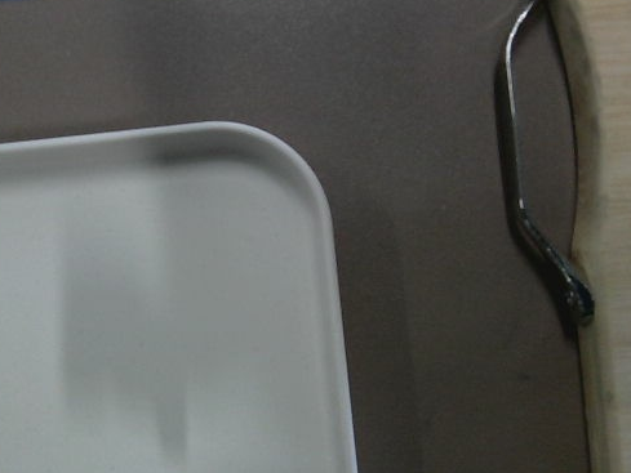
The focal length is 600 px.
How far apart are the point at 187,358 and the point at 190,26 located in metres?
0.11

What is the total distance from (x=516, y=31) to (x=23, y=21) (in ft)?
0.52

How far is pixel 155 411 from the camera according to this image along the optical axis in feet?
0.62

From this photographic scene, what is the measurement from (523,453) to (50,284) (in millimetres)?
159

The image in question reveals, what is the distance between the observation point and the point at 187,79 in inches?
7.55

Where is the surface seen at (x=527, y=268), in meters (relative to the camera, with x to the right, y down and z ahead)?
(0.066, 0.010, 0.191)

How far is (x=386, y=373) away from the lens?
190mm

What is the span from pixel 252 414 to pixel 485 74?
0.431 feet

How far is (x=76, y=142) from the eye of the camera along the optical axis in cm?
18.8

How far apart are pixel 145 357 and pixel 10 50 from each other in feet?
0.36

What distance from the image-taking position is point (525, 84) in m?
0.19

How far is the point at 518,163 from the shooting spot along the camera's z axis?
0.18 m

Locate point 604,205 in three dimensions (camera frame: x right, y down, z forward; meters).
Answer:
(0.084, -0.009, 0.177)

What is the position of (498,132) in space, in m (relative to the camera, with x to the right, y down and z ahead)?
(0.058, -0.033, 0.192)

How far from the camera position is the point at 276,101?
19.2 centimetres

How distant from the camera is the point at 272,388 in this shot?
0.621ft

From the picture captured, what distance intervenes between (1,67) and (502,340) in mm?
184

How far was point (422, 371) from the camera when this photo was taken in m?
0.19
